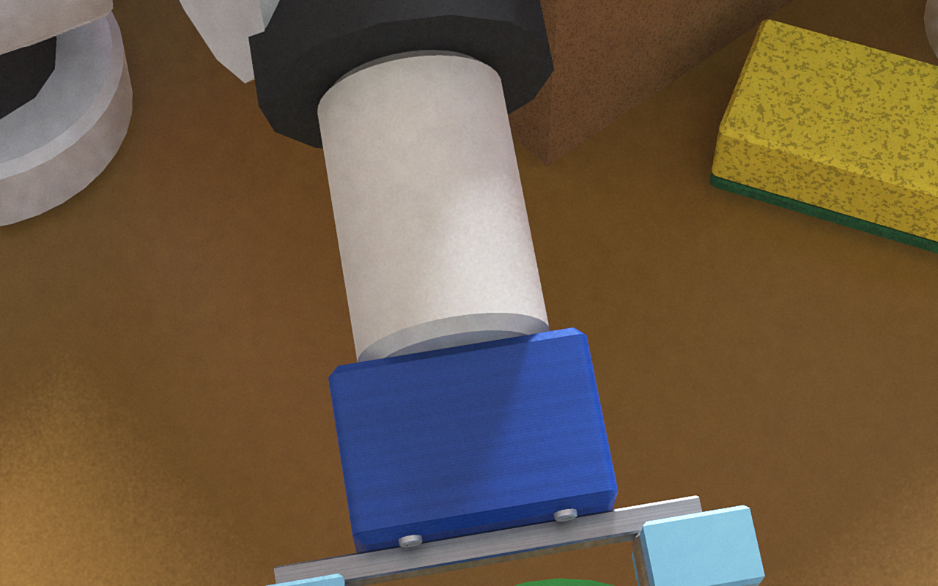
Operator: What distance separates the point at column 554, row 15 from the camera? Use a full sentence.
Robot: The depth at the point at column 554, row 15 is 71.5 cm.
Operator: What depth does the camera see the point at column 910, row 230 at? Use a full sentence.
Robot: In camera coordinates, the point at column 910, row 230 has a depth of 75.5 cm.
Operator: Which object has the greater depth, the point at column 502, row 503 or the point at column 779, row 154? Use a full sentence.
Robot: Of the point at column 502, row 503 and the point at column 779, row 154, the more distant from the viewpoint is the point at column 779, row 154.
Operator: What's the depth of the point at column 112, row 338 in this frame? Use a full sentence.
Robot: The z-distance from the camera to the point at column 112, row 338 is 73.5 cm.
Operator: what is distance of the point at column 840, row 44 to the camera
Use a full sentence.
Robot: In camera coordinates, the point at column 840, row 44 has a depth of 77.7 cm.
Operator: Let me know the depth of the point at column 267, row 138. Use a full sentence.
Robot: The camera is separated from the point at column 267, row 138 by 79.1 cm.
